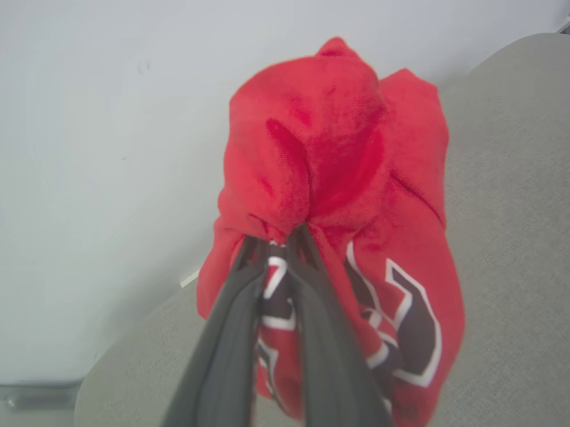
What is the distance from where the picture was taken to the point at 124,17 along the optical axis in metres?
0.324

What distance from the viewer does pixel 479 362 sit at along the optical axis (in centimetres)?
29.7

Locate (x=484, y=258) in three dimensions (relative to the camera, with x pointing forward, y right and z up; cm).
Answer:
(34.8, 24.4, -5.5)

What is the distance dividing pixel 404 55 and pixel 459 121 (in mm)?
212

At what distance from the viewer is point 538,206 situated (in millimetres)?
364

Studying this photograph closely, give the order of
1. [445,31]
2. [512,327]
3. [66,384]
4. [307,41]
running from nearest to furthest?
[512,327]
[307,41]
[445,31]
[66,384]

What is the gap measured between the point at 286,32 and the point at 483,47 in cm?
60.3

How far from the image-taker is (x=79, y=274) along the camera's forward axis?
0.526m

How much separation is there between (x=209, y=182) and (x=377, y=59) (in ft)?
1.343

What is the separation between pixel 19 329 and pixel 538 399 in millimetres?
794

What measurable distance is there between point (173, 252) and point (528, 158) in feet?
2.119

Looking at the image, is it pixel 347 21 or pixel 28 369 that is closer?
pixel 347 21

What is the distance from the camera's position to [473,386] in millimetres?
288

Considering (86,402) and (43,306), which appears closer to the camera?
(86,402)

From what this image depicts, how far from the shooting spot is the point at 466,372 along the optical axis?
11.60 inches

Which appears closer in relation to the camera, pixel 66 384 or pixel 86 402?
pixel 86 402

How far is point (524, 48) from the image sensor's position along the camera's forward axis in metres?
0.561

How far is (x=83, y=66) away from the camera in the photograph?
0.334 meters

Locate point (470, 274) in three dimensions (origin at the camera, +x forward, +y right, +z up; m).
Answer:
(0.341, 0.222, -0.074)

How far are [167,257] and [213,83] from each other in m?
0.367

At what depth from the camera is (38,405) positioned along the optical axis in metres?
0.645

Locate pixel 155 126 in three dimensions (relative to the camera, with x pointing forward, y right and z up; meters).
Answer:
(0.425, -0.191, 0.130)

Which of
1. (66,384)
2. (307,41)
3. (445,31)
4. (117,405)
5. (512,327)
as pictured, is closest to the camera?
(512,327)
